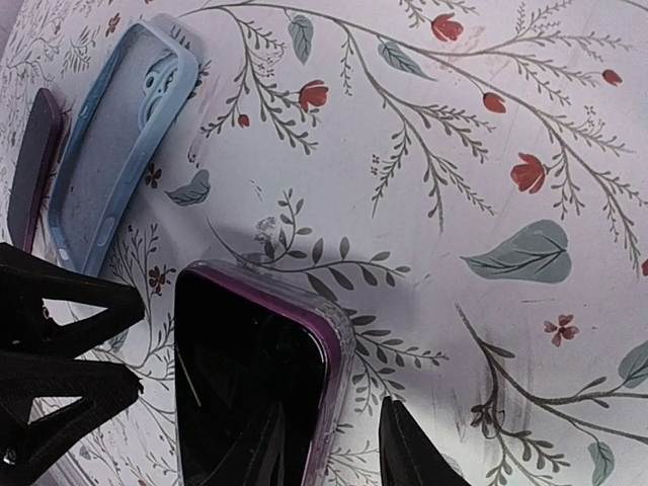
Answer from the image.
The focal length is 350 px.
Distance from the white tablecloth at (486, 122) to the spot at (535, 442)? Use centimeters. approx 10.9cm
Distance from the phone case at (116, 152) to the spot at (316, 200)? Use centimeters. approx 11.8cm
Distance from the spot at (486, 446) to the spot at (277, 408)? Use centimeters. approx 7.4cm
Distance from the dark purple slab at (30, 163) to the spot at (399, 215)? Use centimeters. approx 28.2cm
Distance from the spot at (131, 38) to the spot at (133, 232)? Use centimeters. approx 11.1cm
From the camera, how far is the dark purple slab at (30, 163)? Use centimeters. 20.2cm, roughly.
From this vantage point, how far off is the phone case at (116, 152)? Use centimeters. Roughly 15.6cm from the viewpoint.
